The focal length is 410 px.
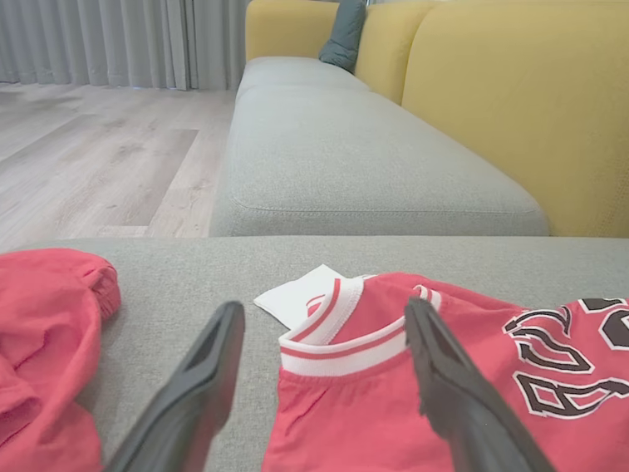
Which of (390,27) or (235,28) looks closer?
(390,27)

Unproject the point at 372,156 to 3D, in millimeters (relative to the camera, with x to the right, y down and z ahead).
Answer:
(106, -142, 752)

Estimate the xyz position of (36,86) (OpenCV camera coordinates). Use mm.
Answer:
(-2194, -1175, 3298)

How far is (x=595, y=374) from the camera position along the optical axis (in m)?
0.22

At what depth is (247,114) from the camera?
1.10 metres

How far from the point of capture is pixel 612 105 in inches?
24.37

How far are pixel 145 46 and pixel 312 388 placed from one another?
12.527 ft

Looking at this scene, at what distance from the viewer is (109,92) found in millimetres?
3216

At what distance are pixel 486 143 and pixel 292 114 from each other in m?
0.47

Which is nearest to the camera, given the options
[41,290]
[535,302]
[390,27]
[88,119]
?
[41,290]

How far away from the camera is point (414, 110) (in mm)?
1472

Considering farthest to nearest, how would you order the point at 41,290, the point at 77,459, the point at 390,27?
the point at 390,27, the point at 41,290, the point at 77,459

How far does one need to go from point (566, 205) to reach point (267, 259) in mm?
578

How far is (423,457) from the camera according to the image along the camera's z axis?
0.651 ft

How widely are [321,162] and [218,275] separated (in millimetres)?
399

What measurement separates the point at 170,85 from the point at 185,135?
5.238 ft

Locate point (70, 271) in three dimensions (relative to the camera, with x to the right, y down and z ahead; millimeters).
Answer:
(-178, 26, 295)

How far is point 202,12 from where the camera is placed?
3.39 metres

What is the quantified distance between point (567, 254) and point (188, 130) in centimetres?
222.5

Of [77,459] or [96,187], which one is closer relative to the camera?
[77,459]

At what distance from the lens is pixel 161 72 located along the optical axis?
3.51 m

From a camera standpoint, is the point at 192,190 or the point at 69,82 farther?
the point at 69,82

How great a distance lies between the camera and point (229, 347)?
88mm
